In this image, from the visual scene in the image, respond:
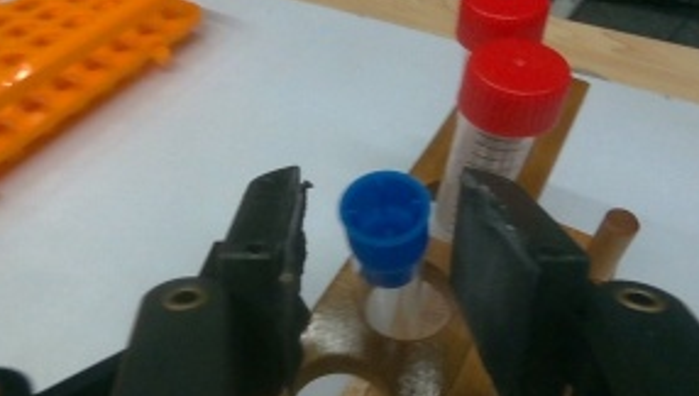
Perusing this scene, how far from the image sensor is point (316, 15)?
0.378 m

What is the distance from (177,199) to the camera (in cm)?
26.1

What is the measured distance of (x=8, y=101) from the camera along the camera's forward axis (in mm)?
254

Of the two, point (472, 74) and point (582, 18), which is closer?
point (472, 74)

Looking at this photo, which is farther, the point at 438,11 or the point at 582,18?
the point at 582,18

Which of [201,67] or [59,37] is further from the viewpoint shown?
[201,67]

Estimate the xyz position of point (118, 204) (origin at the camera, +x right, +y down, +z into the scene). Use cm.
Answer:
(-11.5, 0.3, 26.0)

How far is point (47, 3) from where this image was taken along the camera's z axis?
0.306 m

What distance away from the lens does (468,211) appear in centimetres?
9.3

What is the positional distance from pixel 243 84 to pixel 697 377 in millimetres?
301

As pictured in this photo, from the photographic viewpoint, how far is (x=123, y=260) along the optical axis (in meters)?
0.237

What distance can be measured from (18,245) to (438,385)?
8.66 inches

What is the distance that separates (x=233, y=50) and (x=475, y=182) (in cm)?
28.6

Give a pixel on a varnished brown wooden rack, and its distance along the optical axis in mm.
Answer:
[397, 380], 110 mm

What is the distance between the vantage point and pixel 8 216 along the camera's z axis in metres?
0.255

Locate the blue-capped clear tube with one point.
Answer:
[387,243]

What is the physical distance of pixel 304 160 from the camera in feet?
0.914

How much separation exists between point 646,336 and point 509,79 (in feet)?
0.183

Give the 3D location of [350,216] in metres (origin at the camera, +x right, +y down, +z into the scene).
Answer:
(0.000, 0.003, 0.078)
